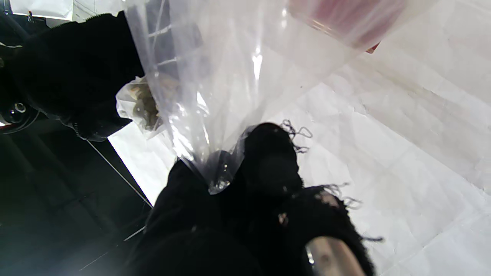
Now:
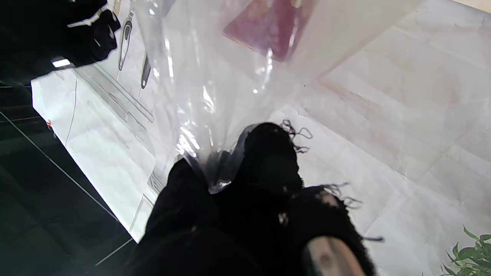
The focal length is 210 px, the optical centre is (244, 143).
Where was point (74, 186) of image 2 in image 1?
[107, 166]
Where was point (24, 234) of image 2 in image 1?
[63, 206]
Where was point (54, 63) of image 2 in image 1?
moved
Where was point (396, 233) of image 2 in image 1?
[461, 252]
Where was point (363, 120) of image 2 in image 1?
[436, 122]
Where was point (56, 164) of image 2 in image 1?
[91, 144]
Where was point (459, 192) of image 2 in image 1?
out of view
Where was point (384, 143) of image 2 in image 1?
[460, 150]
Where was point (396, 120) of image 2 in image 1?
[480, 124]
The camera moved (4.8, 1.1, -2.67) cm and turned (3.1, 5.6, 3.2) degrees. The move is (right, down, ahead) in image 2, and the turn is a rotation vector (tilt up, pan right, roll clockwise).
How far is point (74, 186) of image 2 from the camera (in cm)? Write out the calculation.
Same point in image 1: (107, 166)
Lens distortion: small
With the camera's turn undone = (107, 166) rotated by (-3.1, -5.6, -3.2) degrees = (76, 189)
Shift in y = 189 - 186 = 3 px, too small to triangulate
Depth: about 205.0 cm
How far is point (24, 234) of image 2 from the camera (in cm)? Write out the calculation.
Same point in image 1: (63, 206)
Lens distortion: too large to triangulate
Depth: about 156.8 cm
